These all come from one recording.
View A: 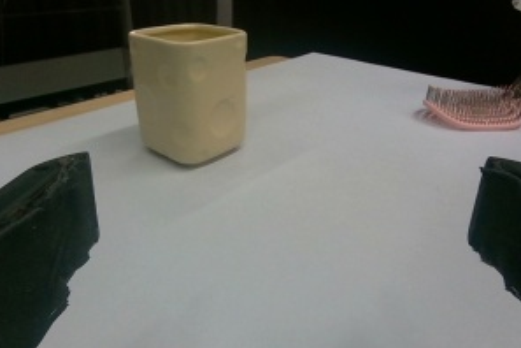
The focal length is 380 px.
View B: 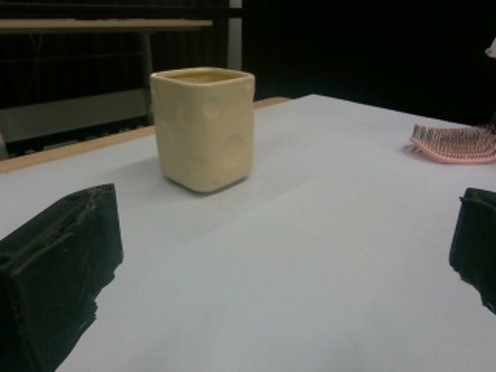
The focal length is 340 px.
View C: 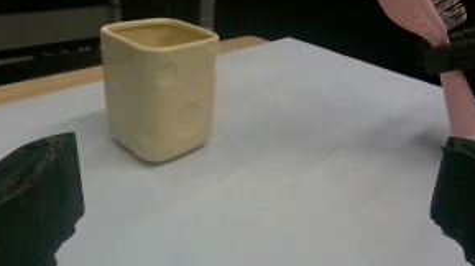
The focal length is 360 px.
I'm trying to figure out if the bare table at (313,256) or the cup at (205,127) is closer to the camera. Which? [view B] The bare table.
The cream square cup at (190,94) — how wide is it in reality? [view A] ~9.6 cm.
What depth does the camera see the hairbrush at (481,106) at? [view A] ~44.9 cm.
